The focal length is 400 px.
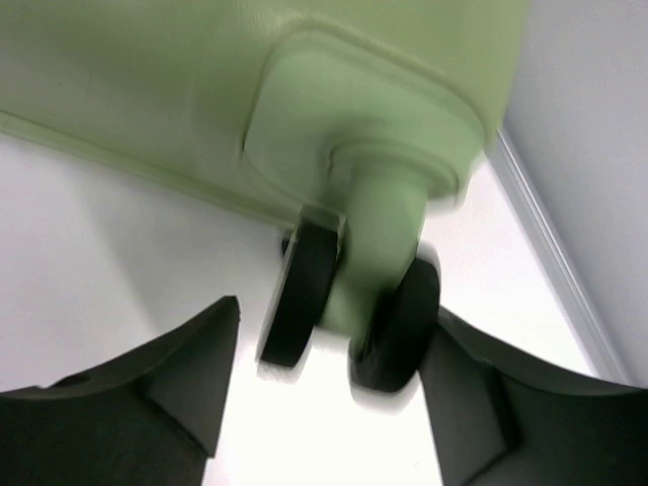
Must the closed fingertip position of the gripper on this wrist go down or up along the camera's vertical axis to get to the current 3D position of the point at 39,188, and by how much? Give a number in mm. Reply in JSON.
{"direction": "up", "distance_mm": 63}

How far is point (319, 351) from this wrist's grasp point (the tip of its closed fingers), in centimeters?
18.5

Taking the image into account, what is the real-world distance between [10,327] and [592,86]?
0.483m

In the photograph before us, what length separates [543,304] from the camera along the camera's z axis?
15.79 inches

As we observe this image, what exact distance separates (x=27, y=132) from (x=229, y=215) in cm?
14.6

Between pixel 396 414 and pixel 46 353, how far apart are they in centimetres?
26.8

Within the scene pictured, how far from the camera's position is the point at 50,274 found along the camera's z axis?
0.900ft

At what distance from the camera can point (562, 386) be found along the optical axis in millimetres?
67

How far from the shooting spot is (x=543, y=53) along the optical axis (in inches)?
13.98

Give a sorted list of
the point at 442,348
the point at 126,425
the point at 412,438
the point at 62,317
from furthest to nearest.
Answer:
the point at 412,438 → the point at 62,317 → the point at 442,348 → the point at 126,425

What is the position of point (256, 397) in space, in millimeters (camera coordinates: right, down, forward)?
(-58, 115, 306)

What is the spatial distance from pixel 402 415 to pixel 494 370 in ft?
0.938

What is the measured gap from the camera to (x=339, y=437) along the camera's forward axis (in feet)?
1.053

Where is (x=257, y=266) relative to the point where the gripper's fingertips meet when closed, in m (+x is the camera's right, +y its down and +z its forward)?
(-0.056, -0.007, 0.167)

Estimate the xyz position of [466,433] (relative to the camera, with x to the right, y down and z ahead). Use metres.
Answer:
(0.031, 0.043, 0.092)

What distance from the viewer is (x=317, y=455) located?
12.38 inches

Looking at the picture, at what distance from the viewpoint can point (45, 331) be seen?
10.63 inches

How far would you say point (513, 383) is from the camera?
7.0cm

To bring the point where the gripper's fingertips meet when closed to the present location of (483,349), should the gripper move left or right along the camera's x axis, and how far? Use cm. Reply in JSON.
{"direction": "right", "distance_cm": 3.8}

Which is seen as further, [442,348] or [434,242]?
[434,242]

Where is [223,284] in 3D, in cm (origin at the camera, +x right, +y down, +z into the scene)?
(-8.3, 2.8, 30.7)

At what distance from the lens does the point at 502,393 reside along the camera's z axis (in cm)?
7.3

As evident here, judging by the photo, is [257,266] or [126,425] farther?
[257,266]

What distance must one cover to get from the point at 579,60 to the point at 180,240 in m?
0.360

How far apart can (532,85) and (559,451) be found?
0.402 m

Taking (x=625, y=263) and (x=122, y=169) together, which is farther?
(x=625, y=263)

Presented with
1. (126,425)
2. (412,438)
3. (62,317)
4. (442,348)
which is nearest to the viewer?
(126,425)
